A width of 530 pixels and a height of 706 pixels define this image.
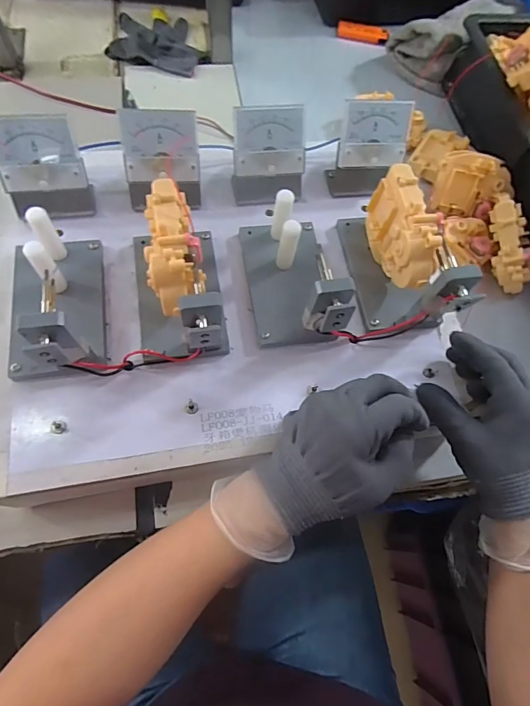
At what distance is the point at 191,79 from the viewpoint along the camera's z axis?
57.7 cm

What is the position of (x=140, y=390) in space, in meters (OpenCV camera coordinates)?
(-0.096, 0.029, 0.322)

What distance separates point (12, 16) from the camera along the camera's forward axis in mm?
626

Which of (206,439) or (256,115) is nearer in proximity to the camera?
(206,439)

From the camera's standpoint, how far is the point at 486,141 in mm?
549

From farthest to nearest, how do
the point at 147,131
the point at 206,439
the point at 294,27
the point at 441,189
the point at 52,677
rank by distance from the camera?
the point at 294,27, the point at 441,189, the point at 147,131, the point at 206,439, the point at 52,677

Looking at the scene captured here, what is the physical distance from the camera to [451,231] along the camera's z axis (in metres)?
0.47

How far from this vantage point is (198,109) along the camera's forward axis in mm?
552

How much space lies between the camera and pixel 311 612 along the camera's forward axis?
0.45 m

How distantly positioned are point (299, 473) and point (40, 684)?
18.6 cm

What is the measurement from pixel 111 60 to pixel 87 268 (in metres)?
0.42

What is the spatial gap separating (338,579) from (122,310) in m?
0.37

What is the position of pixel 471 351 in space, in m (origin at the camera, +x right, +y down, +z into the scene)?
(0.158, -0.001, 0.319)

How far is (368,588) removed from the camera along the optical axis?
1.628 feet

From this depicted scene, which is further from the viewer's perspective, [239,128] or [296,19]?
[296,19]

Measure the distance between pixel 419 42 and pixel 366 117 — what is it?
0.32 meters

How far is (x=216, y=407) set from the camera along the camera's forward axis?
32.7cm

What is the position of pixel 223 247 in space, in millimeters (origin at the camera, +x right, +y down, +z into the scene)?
(-38, -98, 385)

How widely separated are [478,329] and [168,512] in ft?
1.21

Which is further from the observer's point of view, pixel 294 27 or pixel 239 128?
pixel 294 27

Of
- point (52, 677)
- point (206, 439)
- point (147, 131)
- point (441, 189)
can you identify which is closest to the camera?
point (52, 677)

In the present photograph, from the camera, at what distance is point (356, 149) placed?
1.274 feet

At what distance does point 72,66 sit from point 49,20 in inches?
4.44
